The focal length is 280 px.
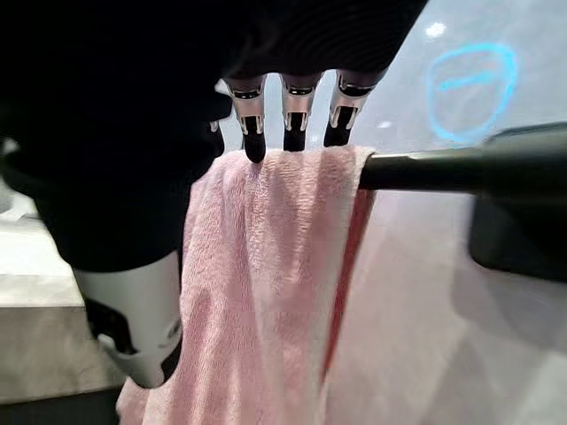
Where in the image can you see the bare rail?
(425, 171)

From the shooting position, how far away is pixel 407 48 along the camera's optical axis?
268mm

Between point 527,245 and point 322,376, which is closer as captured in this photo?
point 527,245

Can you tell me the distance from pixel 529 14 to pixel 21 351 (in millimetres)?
648

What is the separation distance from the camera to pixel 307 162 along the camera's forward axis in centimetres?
14.8

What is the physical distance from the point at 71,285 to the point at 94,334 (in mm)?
502

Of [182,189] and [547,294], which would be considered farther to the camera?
[547,294]

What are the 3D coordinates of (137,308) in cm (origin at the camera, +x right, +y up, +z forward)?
(-3.5, -2.2, 7.5)

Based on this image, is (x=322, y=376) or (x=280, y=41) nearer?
(x=280, y=41)

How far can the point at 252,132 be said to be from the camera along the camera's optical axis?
0.14 m

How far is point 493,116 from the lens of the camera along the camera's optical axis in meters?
0.20

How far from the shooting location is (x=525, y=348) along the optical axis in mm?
121

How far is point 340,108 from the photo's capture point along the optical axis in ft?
0.44

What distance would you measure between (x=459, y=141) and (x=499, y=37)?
0.266 feet

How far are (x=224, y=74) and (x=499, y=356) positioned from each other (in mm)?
162

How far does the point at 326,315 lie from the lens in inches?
5.67

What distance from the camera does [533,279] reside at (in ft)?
0.41

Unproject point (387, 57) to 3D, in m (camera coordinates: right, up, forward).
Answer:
(0.039, 0.055, 0.093)
